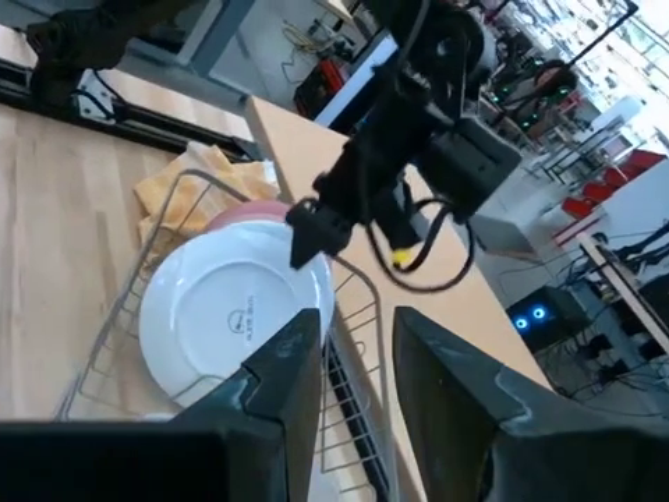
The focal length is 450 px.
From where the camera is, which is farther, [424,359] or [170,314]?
[170,314]

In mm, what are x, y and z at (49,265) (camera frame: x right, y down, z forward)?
(-322, 17, 495)

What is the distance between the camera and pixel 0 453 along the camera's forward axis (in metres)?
0.034

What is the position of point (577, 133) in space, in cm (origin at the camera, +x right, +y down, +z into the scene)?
(246.2, -119.4, 463.8)

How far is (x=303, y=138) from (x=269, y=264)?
2.183ft

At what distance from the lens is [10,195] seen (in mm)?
513

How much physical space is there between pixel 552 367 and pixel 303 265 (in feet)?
10.629

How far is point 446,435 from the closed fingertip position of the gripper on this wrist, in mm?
38

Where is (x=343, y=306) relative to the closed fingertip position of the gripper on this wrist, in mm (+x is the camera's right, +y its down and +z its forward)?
(9, 80, 701)

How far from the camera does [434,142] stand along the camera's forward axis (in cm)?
37.9

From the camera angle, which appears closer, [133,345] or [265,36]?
[133,345]

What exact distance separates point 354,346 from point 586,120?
4.809 metres

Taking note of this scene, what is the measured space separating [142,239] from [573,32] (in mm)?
4550

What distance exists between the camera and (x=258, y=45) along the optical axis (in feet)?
10.460

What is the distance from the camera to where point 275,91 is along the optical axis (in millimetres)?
2891

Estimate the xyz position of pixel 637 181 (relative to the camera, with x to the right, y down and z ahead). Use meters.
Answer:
(2.801, -0.638, 4.247)

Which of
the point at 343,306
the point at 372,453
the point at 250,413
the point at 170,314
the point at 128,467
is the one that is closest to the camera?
the point at 128,467

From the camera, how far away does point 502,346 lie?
1.145 meters

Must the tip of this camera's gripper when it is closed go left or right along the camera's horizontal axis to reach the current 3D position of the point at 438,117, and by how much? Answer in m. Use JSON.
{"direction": "right", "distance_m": 0.078}

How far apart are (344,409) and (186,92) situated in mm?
1976

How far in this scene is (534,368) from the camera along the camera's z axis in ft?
3.905

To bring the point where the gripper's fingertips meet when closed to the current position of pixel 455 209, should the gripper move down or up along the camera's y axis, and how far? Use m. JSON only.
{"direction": "up", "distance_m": 0.054}

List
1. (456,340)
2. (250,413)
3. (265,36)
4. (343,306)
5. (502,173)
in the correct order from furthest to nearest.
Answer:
(265,36) → (343,306) → (502,173) → (456,340) → (250,413)

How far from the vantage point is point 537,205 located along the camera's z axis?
4987 millimetres

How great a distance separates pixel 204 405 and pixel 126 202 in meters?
0.631

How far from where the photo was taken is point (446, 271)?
1205 millimetres
